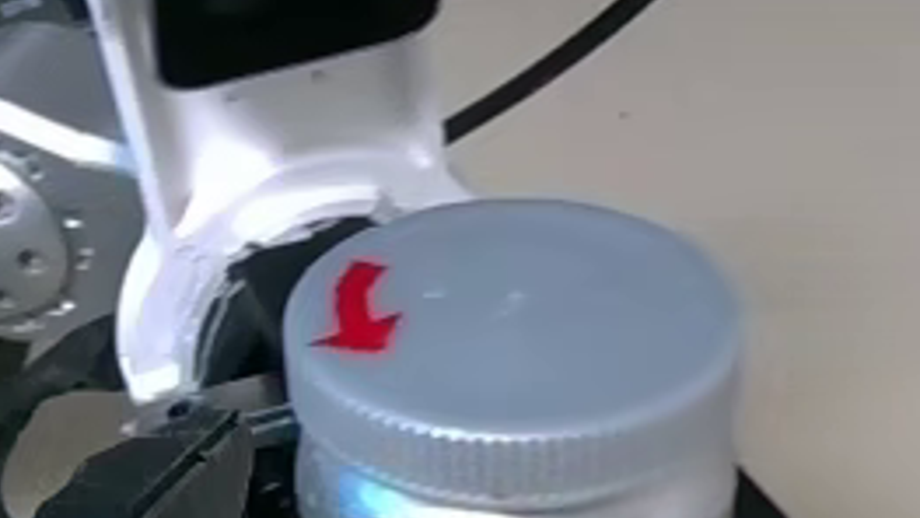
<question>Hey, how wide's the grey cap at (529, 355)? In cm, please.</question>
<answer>5cm</answer>
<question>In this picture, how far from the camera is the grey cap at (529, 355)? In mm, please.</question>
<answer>143mm</answer>
